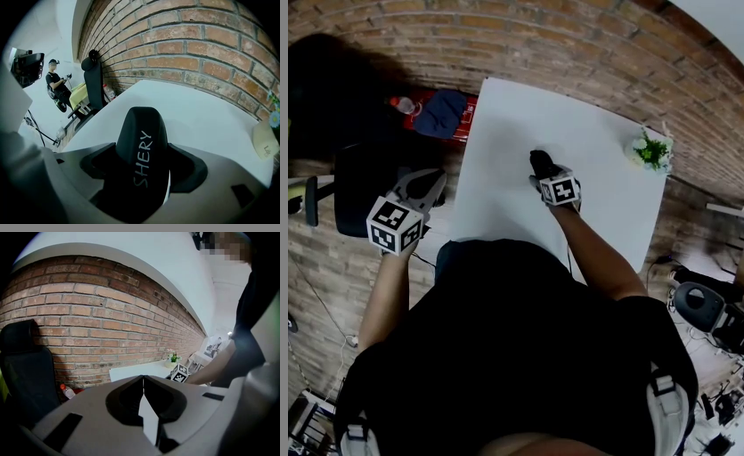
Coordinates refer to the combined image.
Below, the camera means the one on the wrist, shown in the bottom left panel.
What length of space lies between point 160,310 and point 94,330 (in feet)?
1.64

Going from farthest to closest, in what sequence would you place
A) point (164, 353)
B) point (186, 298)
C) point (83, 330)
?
point (164, 353) → point (186, 298) → point (83, 330)

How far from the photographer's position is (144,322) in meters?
0.48

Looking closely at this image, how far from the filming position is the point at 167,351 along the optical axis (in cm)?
82.3

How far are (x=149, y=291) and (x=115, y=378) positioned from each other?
2.163 feet

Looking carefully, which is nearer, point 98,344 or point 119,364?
point 98,344

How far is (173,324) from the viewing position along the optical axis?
0.67m

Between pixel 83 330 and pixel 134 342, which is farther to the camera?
pixel 134 342

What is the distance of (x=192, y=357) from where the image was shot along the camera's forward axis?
61.90 inches

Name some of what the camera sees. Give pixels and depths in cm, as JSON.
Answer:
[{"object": "brick wall", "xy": [88, 320], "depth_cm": 29.0}]

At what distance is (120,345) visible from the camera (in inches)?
17.82

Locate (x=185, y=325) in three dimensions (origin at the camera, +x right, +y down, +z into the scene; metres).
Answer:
(0.635, -0.257, 0.830)

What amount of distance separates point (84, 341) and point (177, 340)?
980 millimetres

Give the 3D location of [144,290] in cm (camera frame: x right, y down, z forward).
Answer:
(2.4, -35.8, 37.6)

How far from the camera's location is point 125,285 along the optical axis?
30.7 cm

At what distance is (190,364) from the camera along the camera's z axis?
165.0 cm

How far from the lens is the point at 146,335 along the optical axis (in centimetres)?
53.7

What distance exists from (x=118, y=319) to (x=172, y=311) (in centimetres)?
52.9
